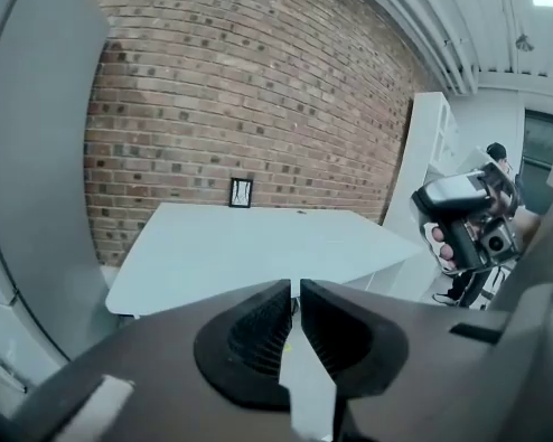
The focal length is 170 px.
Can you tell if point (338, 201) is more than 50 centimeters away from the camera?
Yes

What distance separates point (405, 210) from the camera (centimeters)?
129.0 centimeters

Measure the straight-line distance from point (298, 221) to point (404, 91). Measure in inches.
64.0 inches

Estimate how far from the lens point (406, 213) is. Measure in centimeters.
127.9 centimeters

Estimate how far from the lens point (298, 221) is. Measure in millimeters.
729 millimeters

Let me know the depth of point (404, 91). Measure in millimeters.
1015 millimeters

